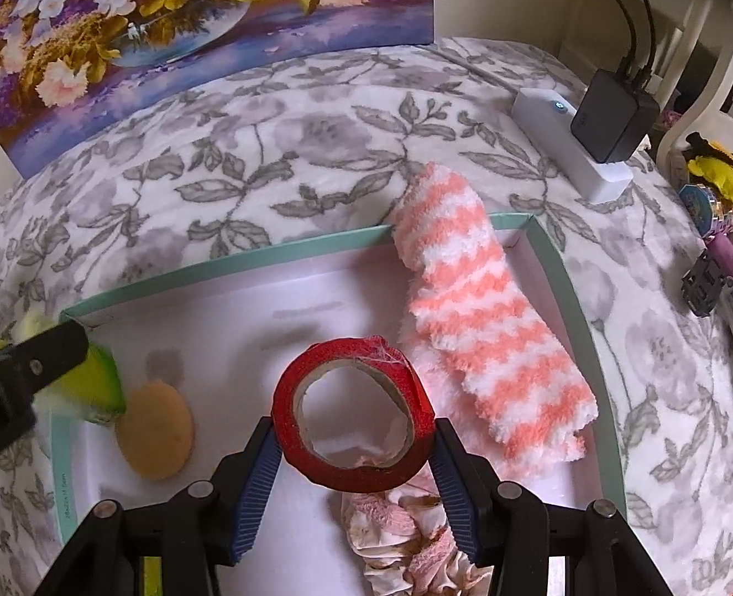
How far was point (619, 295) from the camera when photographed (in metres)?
0.18

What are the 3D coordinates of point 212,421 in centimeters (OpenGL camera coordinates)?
(-7.8, -6.1, -15.1)

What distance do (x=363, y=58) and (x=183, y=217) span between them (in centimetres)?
25.3

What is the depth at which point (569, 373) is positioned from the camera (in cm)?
12.0

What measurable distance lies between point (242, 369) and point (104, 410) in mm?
80

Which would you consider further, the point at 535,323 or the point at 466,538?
the point at 535,323

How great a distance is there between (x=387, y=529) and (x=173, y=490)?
0.11 meters

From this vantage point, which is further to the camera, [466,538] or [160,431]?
[160,431]

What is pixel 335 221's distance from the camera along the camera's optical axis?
0.671 ft

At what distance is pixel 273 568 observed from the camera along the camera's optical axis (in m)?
0.12

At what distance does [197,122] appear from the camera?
0.867ft

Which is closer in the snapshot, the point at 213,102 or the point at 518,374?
the point at 518,374

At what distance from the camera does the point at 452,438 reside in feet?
0.31

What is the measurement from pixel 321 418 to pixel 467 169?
0.19 m

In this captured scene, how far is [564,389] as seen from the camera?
0.370 ft

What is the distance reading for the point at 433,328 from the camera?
13.2 centimetres

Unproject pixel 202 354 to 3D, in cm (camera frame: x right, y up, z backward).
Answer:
(-8.8, -2.9, -16.6)

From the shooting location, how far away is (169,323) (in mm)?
175

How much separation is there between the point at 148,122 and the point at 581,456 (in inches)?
18.17

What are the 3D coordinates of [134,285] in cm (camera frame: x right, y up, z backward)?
(-12.8, 1.0, -15.7)

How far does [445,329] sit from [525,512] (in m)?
0.08

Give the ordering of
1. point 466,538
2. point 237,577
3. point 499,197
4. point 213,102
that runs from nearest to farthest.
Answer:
1. point 466,538
2. point 237,577
3. point 499,197
4. point 213,102

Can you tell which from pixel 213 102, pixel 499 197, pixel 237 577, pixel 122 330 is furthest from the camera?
pixel 213 102
